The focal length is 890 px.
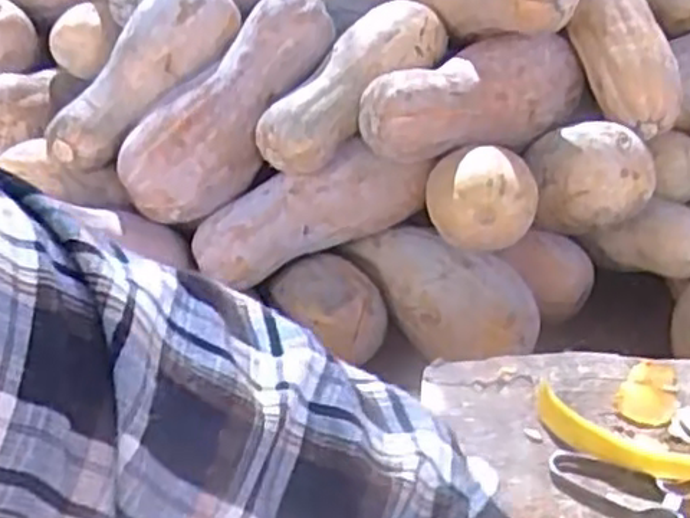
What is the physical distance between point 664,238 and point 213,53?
712 mm

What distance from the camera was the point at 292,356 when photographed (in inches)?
9.82

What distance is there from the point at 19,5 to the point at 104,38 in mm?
206

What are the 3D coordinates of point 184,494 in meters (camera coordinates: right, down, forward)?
(-0.035, 0.052, 0.207)

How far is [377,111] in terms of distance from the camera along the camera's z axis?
1190mm

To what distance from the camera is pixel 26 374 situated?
0.612ft

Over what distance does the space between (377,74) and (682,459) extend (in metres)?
0.754

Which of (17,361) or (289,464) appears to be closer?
(17,361)

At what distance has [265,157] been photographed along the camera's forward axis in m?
1.247

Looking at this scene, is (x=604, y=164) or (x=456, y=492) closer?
(x=456, y=492)

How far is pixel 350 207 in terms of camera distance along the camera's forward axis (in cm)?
128.7

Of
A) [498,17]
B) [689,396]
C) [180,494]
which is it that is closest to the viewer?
[180,494]

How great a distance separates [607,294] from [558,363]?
0.665m

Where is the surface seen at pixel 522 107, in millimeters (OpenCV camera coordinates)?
(261, -222, 1275)

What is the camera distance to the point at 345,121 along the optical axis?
4.084ft

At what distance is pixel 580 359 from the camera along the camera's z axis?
798 millimetres

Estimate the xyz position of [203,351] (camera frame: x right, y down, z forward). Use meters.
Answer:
(-0.034, 0.023, 0.226)

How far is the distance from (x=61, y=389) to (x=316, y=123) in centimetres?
108.0

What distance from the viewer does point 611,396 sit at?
2.496 feet

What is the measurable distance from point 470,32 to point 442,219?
0.340 metres

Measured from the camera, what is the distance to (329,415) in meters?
0.246

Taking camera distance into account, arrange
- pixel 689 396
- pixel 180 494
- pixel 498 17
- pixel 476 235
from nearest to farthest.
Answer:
pixel 180 494, pixel 689 396, pixel 476 235, pixel 498 17

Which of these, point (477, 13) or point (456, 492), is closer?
point (456, 492)
